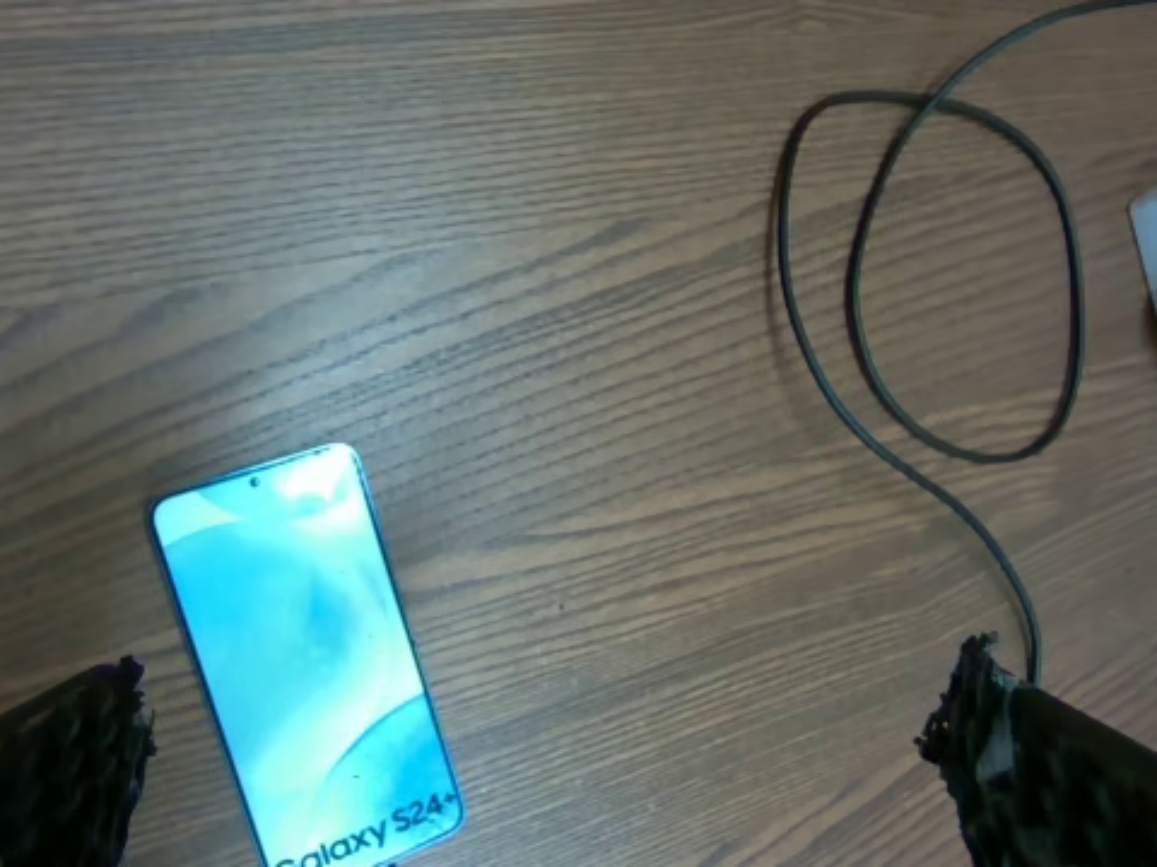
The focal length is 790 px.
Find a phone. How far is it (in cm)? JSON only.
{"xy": [268, 540], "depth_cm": 28.0}
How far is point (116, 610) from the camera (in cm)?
27.1
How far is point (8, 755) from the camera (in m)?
0.069
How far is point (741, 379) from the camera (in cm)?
35.8
